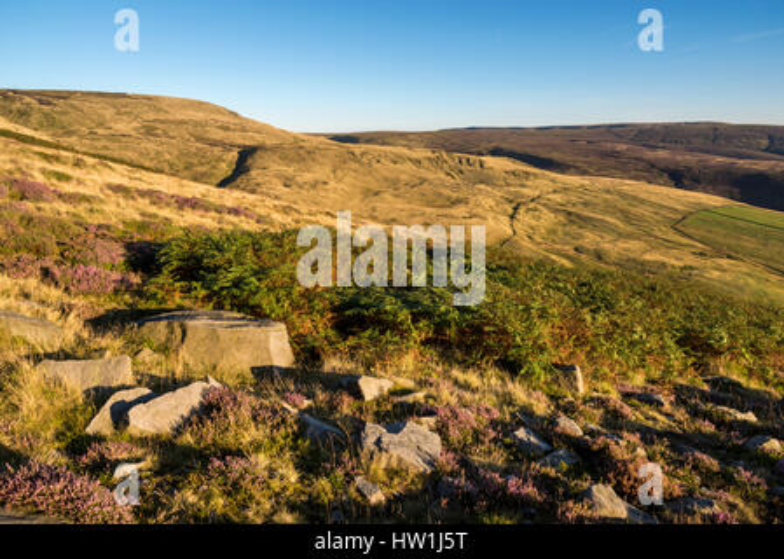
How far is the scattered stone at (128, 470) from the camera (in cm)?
387.5
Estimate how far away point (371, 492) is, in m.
3.95
